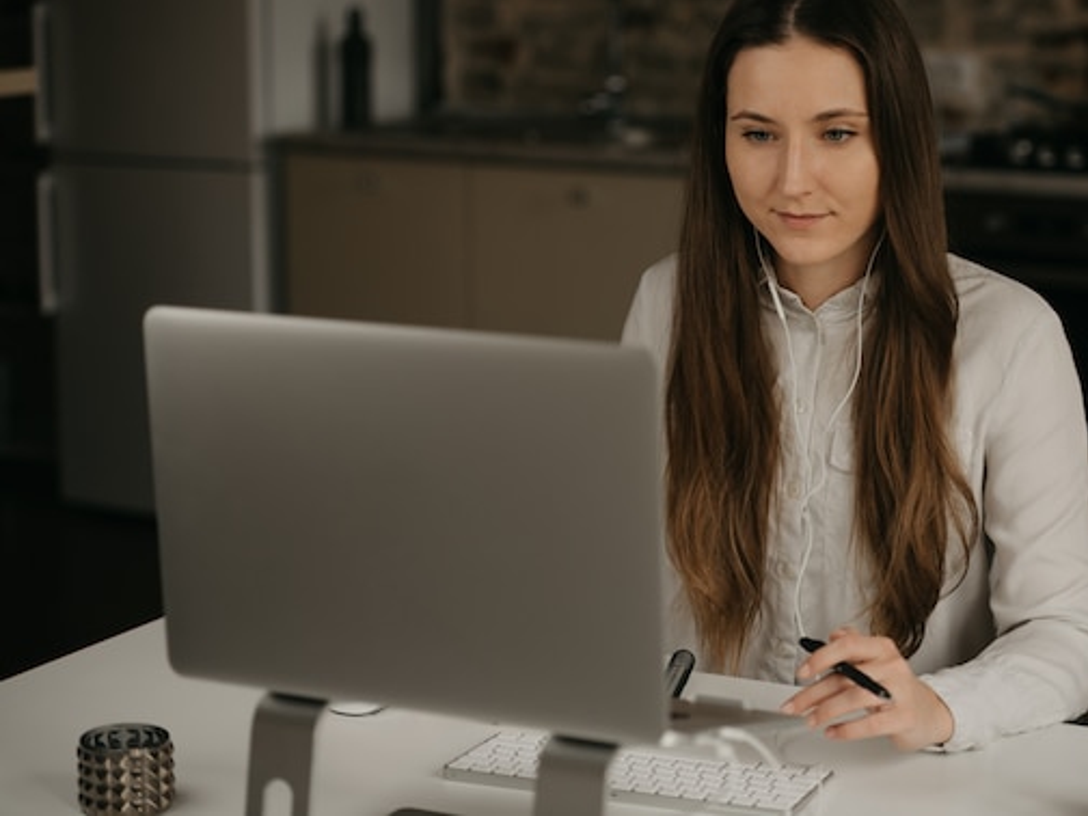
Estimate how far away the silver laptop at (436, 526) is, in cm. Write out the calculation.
Edges: (156, 526), (659, 526)
Physical size ≈ 34.3 cm
Size in pixels = 659 - 156 = 503 px
Focal length ≈ 2130 px
Depth = focal length × physical size / size in pixels = 2130 × 34.3 / 503 = 145.2 cm
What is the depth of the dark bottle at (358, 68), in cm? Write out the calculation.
Edges: (355, 6), (355, 128)
Physical size ≈ 28.1 cm
Size in pixels = 128 - 6 = 122 px
Depth = focal length × physical size / size in pixels = 2130 × 28.1 / 122 = 490.6 cm
